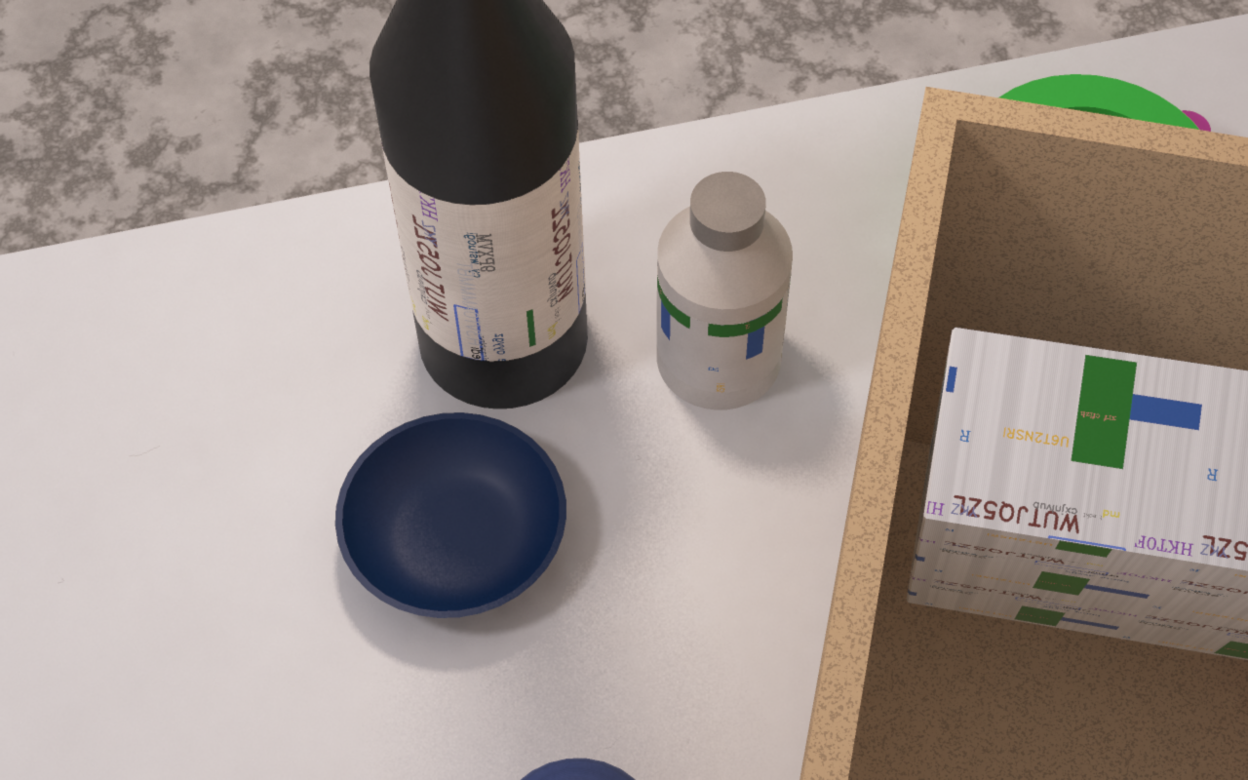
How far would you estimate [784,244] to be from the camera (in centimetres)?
80.9

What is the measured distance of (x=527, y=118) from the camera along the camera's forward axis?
0.711m

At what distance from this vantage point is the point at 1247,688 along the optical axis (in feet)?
2.607

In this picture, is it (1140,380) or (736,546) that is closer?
(1140,380)

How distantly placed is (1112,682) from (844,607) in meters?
0.262

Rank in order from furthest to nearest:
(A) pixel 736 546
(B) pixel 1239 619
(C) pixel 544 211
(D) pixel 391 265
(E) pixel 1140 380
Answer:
(D) pixel 391 265, (A) pixel 736 546, (C) pixel 544 211, (B) pixel 1239 619, (E) pixel 1140 380

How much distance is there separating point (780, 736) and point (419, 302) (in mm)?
231

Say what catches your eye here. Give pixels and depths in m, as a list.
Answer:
- bottle [722,294]: 0.797 m

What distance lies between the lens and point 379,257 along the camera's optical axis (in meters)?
0.912

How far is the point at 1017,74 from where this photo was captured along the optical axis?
3.164 feet

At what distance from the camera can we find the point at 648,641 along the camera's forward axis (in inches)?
31.94

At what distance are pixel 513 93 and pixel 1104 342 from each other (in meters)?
0.248

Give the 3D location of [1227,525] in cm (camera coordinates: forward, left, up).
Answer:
(59.3, -18.1, -4.0)

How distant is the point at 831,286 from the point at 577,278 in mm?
137

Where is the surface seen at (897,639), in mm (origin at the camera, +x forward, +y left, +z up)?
(807, -112, -102)

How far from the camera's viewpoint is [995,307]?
758mm

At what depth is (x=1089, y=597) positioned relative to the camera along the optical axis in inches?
26.74
